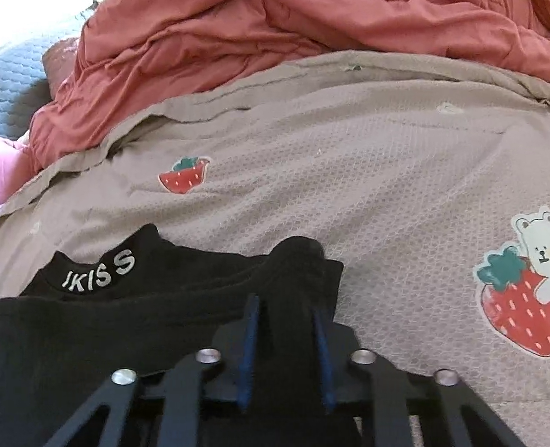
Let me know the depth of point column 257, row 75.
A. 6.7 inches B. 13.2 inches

B

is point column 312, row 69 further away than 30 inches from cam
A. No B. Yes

A

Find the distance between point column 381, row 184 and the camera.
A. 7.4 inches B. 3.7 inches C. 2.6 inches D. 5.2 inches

A

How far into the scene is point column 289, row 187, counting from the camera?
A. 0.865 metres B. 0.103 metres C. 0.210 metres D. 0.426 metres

C

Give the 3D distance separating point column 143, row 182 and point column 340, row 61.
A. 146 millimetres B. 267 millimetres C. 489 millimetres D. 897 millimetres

B

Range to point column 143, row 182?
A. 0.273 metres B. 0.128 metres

A

